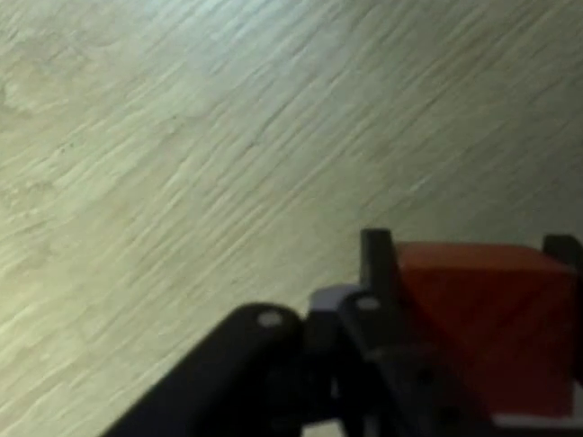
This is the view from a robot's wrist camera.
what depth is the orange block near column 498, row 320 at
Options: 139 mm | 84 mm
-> 139 mm
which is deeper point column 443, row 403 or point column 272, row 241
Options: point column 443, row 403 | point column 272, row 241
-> point column 272, row 241
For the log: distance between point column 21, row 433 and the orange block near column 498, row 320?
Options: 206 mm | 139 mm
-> 206 mm
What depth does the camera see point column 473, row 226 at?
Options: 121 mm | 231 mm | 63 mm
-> 231 mm
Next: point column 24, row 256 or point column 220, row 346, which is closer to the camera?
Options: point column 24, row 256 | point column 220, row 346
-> point column 220, row 346
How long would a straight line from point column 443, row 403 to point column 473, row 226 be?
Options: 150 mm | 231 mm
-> 150 mm
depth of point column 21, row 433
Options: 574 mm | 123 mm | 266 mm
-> 266 mm
